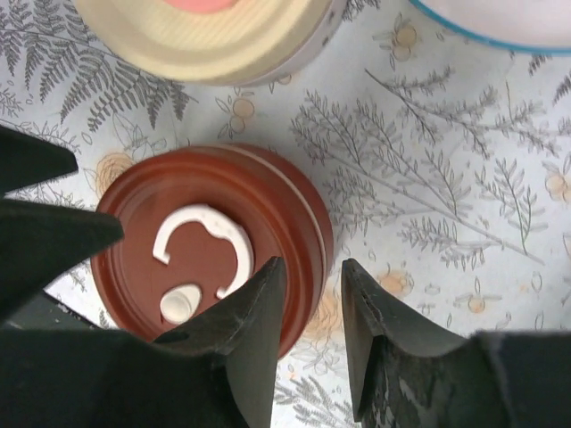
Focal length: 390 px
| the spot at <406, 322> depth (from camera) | 81 mm |
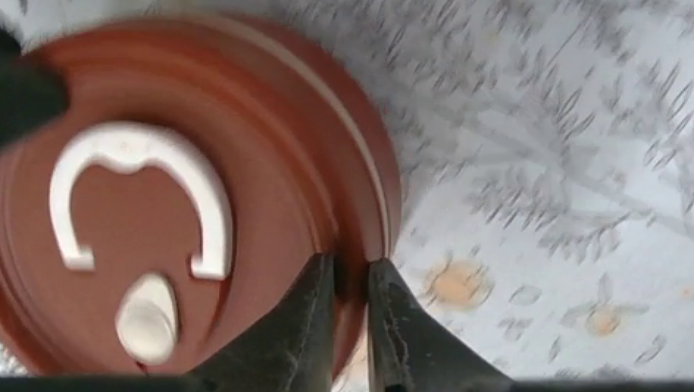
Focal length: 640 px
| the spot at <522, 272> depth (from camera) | 203 mm |
